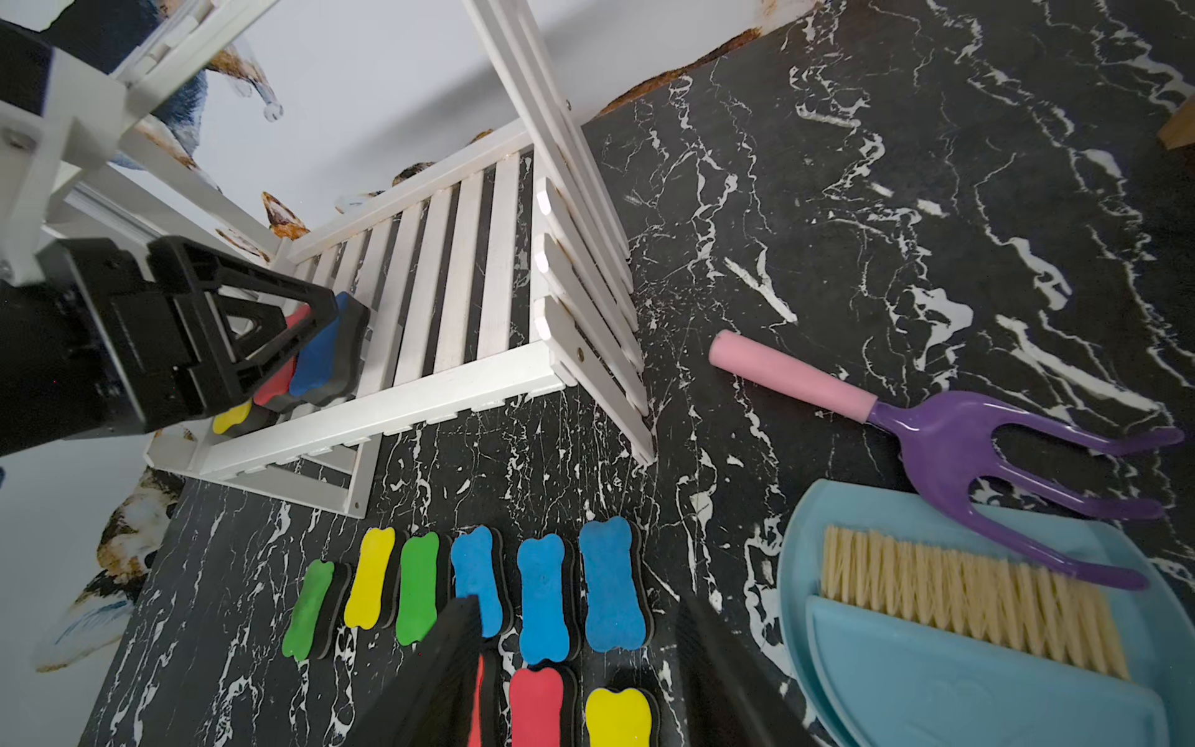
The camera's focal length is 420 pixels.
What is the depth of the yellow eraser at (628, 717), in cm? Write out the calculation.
True size ≈ 3.9 cm
Endpoints: (585, 717), (652, 717)
Size in pixels = 652 − 585 = 67 px
Distance = focal length × true size / size in pixels = 420 × 3.9 / 67 = 24.4 cm
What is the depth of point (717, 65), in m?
0.459
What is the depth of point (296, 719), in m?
0.345
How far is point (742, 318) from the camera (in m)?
0.321
